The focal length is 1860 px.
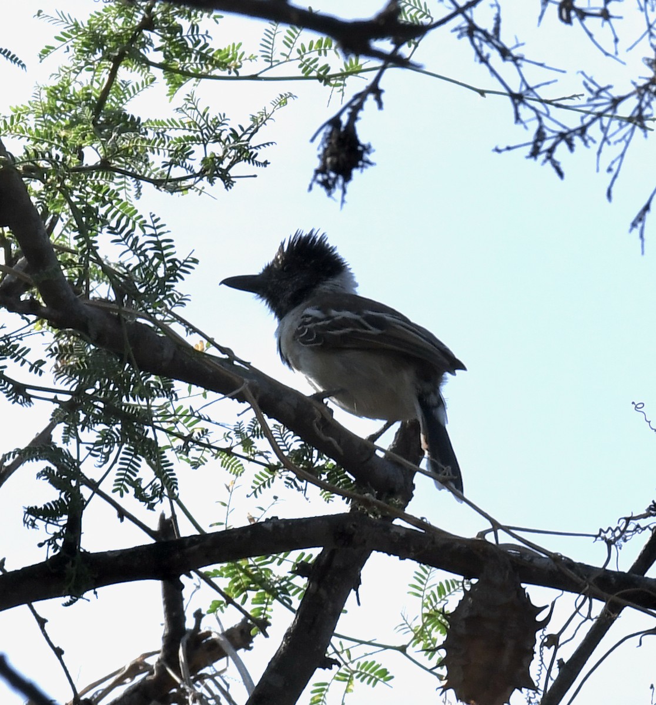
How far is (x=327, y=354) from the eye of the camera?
11680mm

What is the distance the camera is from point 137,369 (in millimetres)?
5535

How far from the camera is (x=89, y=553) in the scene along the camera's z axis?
212 inches

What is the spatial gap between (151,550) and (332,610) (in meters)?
0.94

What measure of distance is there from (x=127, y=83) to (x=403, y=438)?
3.91 meters

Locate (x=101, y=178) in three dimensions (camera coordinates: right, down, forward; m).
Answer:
(-0.78, -0.60, 6.40)

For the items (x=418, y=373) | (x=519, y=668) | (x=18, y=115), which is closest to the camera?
(x=519, y=668)

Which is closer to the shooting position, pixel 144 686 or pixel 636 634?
pixel 636 634

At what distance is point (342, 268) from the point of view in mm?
14391

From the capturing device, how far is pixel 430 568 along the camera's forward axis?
6.89 m

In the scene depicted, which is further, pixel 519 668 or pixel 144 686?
pixel 144 686

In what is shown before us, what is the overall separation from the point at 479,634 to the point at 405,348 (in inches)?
232

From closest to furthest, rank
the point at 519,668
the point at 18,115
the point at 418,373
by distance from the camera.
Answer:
the point at 519,668 < the point at 18,115 < the point at 418,373

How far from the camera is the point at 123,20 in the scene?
623 centimetres

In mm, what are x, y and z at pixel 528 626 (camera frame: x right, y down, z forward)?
(582, 795, 5379)

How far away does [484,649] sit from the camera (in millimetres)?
5395

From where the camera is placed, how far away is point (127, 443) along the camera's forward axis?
18.0 ft

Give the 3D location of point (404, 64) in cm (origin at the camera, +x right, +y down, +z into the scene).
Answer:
(9, -34, 222)

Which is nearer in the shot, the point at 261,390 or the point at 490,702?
the point at 490,702

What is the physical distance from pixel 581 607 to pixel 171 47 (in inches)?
90.7

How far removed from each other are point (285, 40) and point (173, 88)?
0.48 m

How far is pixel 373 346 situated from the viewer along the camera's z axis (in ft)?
37.3

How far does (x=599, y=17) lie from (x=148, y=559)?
2802mm
